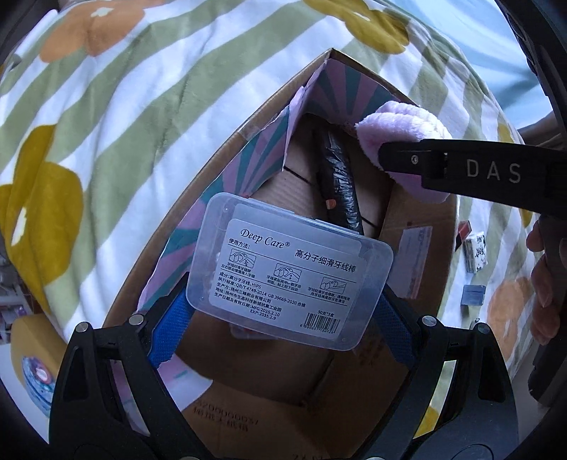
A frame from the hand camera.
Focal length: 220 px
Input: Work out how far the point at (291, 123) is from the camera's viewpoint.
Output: approx. 0.17 metres
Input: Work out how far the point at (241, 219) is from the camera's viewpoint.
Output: approx. 0.08 metres
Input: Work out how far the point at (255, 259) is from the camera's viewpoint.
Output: approx. 0.08 metres
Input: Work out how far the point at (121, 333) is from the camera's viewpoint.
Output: approx. 0.06 metres
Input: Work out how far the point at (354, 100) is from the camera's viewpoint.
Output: approx. 0.21 metres
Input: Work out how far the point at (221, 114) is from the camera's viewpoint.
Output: approx. 0.22 metres
